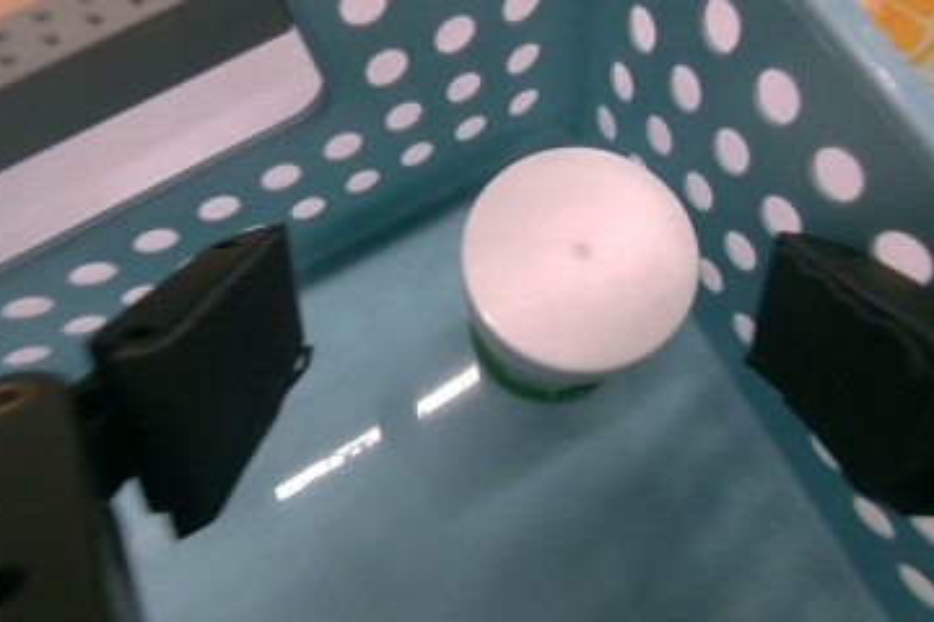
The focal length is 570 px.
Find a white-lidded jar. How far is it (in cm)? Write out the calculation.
Position in the image: (579, 265)
Endpoints: (474, 313), (683, 208)
Size in pixels = sqrt((683 - 474)^2 + (313 - 208)^2) = 234 px
Real size ≈ 4.0 cm
Depth = focal length * real size / size in pixels = 570 * 4.0 / 234 = 9.7 cm
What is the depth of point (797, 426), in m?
0.122
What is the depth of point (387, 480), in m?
0.140
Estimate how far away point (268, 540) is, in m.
0.138
